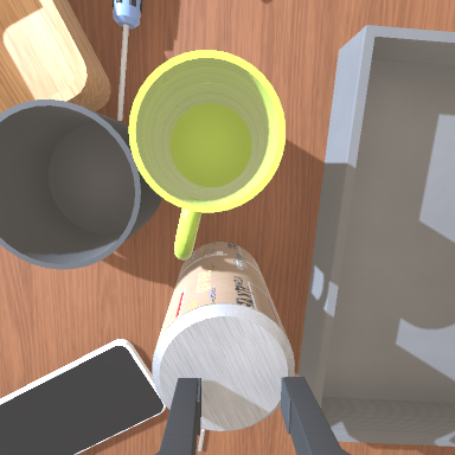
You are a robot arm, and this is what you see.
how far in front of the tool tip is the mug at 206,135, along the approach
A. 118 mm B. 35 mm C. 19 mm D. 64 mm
A. 118 mm

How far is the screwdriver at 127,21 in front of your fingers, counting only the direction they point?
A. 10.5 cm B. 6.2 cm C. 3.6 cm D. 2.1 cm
A. 10.5 cm

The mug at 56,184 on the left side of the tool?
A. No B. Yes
B. Yes

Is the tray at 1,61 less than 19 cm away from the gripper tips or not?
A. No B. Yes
A. No

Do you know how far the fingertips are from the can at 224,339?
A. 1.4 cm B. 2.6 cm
B. 2.6 cm

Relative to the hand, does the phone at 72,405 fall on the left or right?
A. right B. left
B. left

